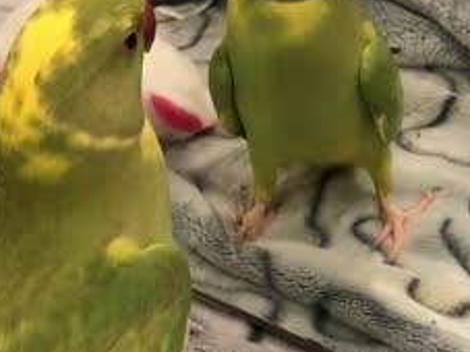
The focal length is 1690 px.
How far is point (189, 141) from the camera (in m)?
0.803
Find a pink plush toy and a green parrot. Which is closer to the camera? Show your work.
Pink plush toy: pixel (158, 77), depth ≈ 77.2 cm
Green parrot: pixel (301, 54), depth ≈ 67.8 cm
Depths: 67.8 < 77.2
Answer: green parrot
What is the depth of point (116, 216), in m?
0.585
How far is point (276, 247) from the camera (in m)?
0.723
